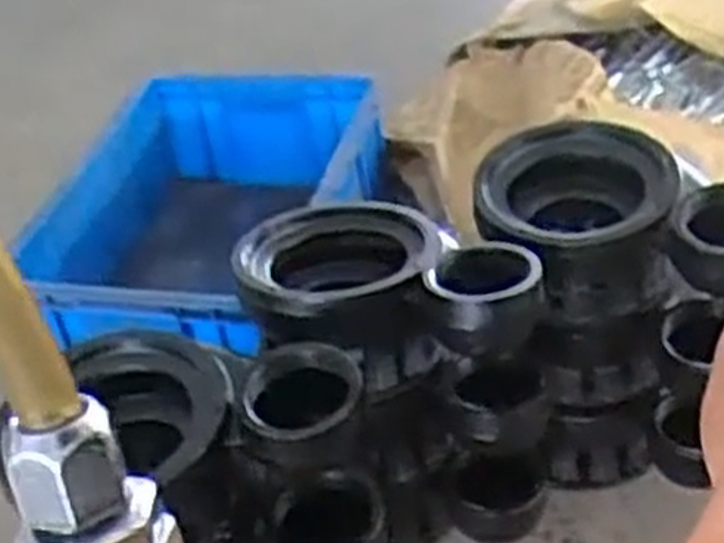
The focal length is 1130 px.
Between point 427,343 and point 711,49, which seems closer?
point 427,343

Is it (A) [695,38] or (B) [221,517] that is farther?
(A) [695,38]

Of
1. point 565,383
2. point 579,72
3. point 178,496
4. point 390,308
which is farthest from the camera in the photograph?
point 579,72

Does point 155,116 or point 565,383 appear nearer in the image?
point 565,383

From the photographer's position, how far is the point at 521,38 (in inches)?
52.01

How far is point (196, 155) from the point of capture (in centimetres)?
127.4

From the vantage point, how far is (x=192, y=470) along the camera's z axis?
0.679 m

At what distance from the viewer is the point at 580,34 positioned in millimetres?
1305

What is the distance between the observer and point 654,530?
895 millimetres

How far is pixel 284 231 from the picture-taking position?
0.821 m

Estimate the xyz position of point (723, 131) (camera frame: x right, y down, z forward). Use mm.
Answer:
(376, -146, 1180)

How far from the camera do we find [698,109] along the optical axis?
1.240 metres

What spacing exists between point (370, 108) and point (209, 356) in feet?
1.715

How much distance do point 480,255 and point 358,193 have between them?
40.3 cm

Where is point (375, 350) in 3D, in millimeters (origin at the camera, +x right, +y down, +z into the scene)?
(9, 54, 771)

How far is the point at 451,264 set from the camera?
0.750 m

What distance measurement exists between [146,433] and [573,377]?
32.2 centimetres

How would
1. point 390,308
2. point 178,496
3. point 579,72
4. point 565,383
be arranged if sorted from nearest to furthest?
1. point 178,496
2. point 390,308
3. point 565,383
4. point 579,72

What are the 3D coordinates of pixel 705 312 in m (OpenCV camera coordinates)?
(0.251, 0.030, 0.826)

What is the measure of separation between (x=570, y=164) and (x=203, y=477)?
1.187ft

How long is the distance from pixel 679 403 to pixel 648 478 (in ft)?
0.294

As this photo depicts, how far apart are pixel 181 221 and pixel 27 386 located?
1.128m

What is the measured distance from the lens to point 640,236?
774 millimetres
